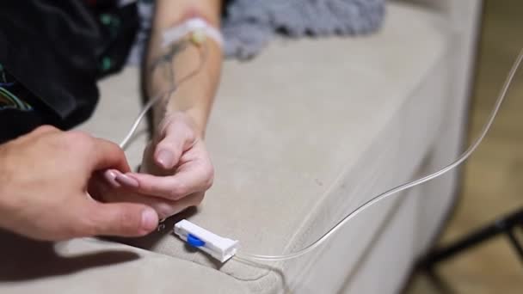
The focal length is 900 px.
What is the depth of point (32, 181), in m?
0.740
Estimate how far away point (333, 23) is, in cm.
120.2
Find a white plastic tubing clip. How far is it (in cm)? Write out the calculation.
Location: (206, 241)
Endpoints: (175, 225), (235, 254)
Apparent size = sqrt((235 - 175)^2 + (254 - 225)^2) = 67 px
True size ≈ 6.0 cm
Depth = focal length * true size / apparent size = 900 * 6.0 / 67 = 80.6 cm
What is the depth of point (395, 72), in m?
1.126
